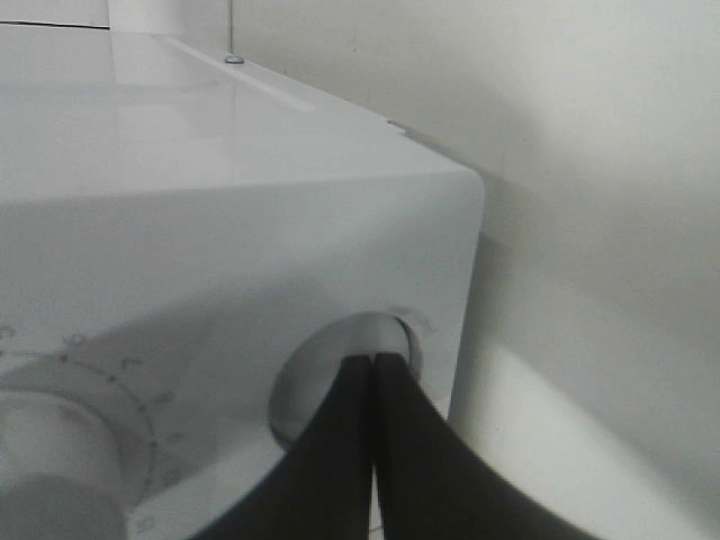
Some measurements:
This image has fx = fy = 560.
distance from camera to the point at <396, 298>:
11.2 centimetres
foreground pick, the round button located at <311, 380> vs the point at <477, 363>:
The round button located at <311, 380>
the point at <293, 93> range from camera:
17.3 centimetres
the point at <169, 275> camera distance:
8.8 centimetres
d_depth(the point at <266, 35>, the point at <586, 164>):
14.7 centimetres
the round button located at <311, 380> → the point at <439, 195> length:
4.4 centimetres
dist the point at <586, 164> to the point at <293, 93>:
9.3 centimetres
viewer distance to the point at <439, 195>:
10.7 centimetres
